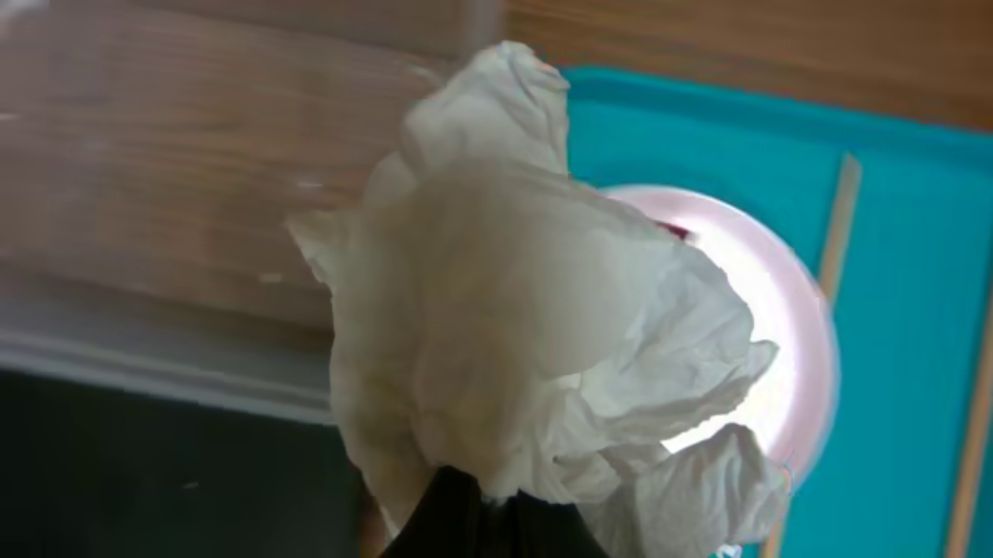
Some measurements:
The along-axis distance from the fingertips to the plate at (787, 408) works out to 13.2 cm.
Straight-line range from the fingertips to the white tissue at (543, 327): 2.8 cm.
To bring the tool in line with the plate at (787, 408), nudge it right.
